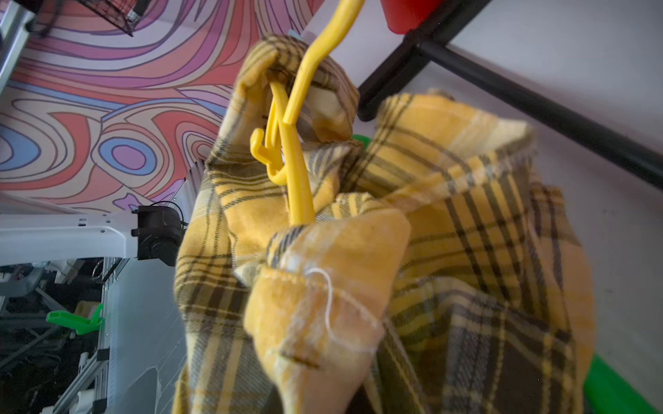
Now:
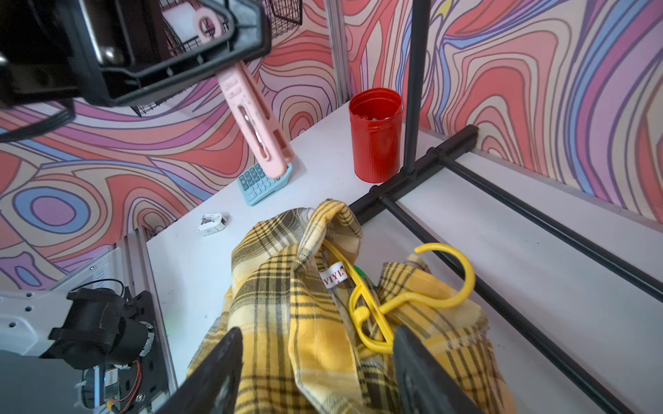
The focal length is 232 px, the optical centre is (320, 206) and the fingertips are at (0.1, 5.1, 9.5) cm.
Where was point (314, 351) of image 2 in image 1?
[245, 236]
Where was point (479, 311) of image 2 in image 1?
[519, 130]
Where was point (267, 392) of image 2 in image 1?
[208, 267]
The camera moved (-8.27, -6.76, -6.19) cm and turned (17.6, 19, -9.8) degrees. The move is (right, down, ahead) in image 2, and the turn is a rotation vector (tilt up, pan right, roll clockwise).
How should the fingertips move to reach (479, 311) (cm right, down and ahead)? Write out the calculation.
Match in image 1: (519, 130)
Lens distortion: small, but non-square pixels can throw off triangulation
Depth: about 20.2 cm
Right of the camera: about 13.9 cm
Down from the camera: about 8.5 cm
From the fingertips = (right, down, depth) - fingertips = (13.9, 8.5, 20.2) - (0.1, 5.1, 9.5) = (13.8, 3.4, 10.7) cm
Between the fingers? no
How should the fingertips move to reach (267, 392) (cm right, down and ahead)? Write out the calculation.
Match in image 1: (208, 267)
Lens distortion: small
With the camera's turn undone = (208, 267) rotated by (-17.6, -19, 9.8) degrees = (36, 348)
Parallax in x = 36 - 267 = -231 px
Pixels from centre = 36 - 320 = -284 px
Depth = (focal length * move right - pixels from centre * move ahead) / parallax = (232 * (-8.27) - (-284) * (-6.19)) / (-231) = (-1918.64 - 1757.96) / (-231) = -3676.6 / (-231) = 15.9 cm
Right of the camera: about -3.6 cm
Down from the camera: about 11.9 cm
From the fingertips = (right, down, depth) - fingertips = (-3.6, 11.9, 15.9) - (0.1, 5.1, 9.5) = (-3.7, 6.8, 6.4) cm
Between the fingers? no
